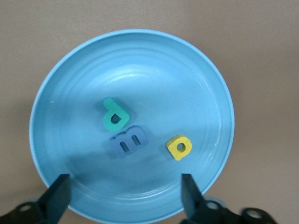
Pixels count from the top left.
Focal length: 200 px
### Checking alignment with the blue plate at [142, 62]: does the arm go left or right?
right

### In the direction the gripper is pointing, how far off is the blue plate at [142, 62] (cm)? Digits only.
3.7

